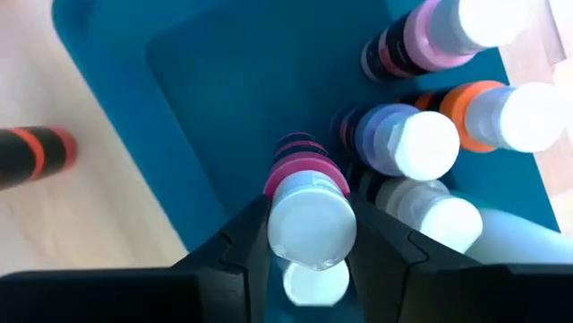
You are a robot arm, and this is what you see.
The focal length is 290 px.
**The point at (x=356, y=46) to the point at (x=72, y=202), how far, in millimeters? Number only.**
231

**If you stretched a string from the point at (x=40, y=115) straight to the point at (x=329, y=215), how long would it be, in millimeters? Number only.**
217

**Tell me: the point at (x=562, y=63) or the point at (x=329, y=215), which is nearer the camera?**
point at (x=329, y=215)

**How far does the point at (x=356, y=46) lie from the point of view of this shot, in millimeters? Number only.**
201

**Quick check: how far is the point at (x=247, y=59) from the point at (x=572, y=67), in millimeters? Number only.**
238

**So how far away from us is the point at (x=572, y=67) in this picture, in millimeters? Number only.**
213

